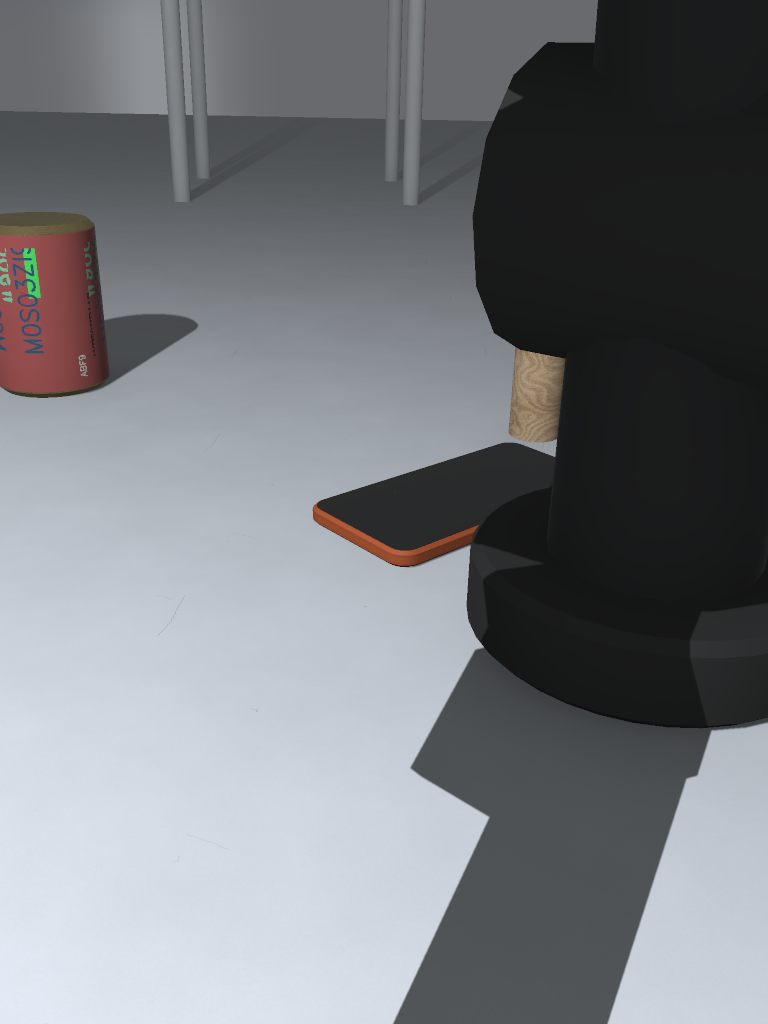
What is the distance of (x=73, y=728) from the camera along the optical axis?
0.317m

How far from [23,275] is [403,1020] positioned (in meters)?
0.511

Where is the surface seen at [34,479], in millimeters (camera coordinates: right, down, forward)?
(-186, -17, 507)

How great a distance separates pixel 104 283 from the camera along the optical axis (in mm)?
967

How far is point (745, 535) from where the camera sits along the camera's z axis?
329 millimetres

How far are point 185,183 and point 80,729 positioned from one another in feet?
4.589

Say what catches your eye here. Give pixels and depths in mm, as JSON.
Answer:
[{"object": "can", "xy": [50, 306], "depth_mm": 605}]

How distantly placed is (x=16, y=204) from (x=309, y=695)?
139.4cm

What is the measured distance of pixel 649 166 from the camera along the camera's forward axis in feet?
0.903

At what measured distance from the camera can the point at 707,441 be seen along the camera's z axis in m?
0.309

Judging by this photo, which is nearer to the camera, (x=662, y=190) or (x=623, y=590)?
(x=662, y=190)

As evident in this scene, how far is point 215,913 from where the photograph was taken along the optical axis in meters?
0.249

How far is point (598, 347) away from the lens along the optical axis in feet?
1.035

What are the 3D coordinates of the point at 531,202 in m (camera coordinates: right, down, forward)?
(0.046, -0.096, 0.297)

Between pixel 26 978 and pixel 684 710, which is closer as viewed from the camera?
pixel 26 978

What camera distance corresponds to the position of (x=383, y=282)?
1004 mm

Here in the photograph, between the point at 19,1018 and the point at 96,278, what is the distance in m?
0.501

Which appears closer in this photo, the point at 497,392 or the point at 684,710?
the point at 684,710
